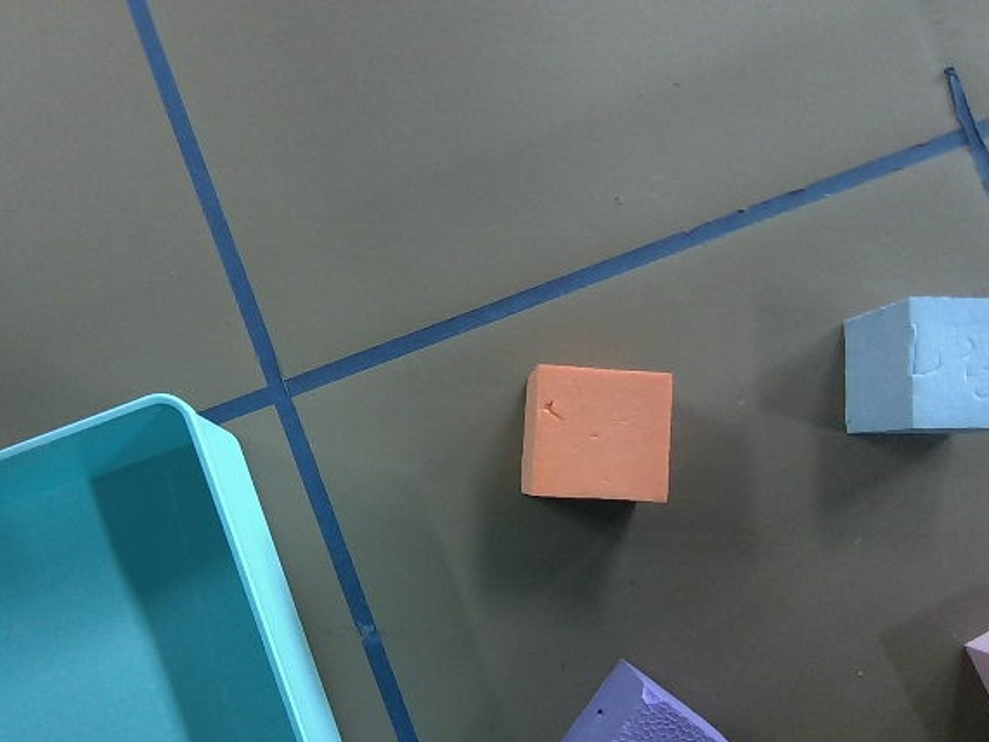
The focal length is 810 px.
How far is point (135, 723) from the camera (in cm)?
41.4
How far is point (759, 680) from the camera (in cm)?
42.0
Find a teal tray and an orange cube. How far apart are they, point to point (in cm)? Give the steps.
Teal tray: pixel (104, 668), depth ≈ 41.5 cm
Orange cube: pixel (596, 441), depth ≈ 36.7 cm
Offset across the image ≈ 27.2 cm
Depth offset = 41.5 − 36.7 = 4.8 cm
Total distance = √(offset across the image² + depth offset²) = √(27.2² + 4.8²) = 27.6 cm
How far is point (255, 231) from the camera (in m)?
0.43
